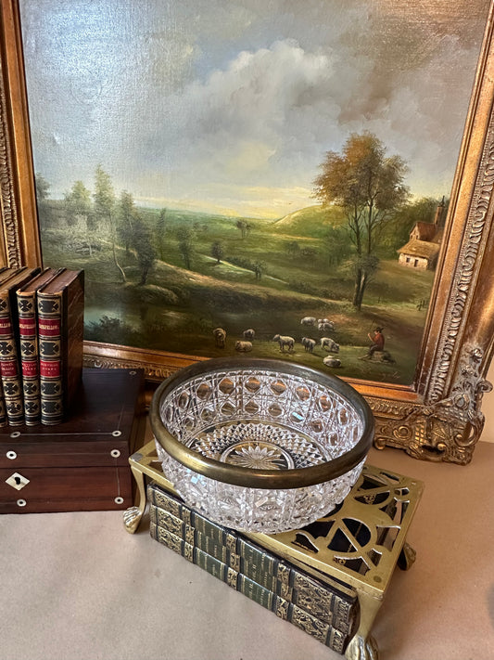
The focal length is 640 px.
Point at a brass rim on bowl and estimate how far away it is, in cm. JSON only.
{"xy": [262, 474], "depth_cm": 52.4}
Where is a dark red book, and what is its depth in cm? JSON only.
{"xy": [31, 344], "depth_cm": 68.0}
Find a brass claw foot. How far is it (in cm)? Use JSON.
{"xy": [138, 510], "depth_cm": 68.2}
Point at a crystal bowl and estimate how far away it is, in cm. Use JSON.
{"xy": [260, 441], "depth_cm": 72.0}
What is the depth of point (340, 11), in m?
0.640
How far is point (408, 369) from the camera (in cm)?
76.7
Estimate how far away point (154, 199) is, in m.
0.751
